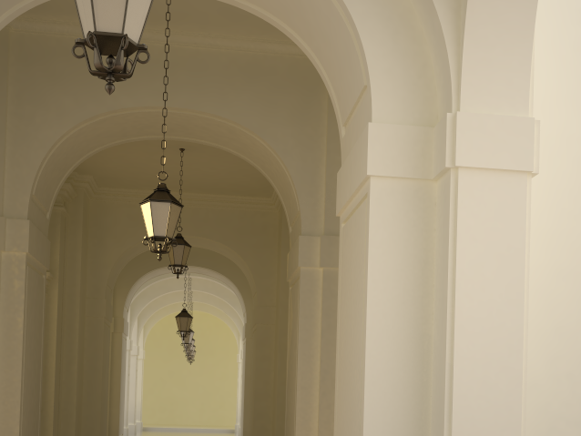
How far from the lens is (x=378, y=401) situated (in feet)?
20.3

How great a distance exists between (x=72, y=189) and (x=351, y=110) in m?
11.5

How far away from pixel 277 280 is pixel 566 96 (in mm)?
11555

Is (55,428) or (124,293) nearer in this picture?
(55,428)

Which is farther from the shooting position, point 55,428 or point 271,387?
point 271,387

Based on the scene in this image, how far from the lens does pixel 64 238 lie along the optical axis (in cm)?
1786

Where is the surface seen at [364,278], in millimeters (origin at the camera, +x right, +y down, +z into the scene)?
(606, 494, 6547)

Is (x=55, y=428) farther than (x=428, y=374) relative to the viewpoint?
Yes

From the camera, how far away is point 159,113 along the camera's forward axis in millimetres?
11452

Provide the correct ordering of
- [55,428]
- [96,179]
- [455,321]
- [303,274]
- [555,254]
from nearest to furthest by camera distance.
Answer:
[455,321], [555,254], [303,274], [55,428], [96,179]

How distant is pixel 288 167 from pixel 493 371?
5.80 metres

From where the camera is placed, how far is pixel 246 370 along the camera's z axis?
76.5 ft

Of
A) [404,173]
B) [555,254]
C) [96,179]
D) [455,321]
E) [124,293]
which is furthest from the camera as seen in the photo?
[124,293]

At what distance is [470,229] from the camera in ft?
20.2

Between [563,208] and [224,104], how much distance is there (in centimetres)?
499

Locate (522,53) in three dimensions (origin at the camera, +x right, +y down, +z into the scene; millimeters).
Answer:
(1784, -1238, 6474)

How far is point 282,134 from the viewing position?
37.1 ft

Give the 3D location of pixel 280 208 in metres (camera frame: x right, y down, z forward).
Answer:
(-0.22, -0.19, 19.28)

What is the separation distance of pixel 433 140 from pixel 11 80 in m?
6.60

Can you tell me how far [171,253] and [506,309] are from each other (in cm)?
1037

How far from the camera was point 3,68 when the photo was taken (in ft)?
36.0

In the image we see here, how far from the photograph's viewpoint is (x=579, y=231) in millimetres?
8190

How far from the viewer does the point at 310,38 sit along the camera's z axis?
7.92m
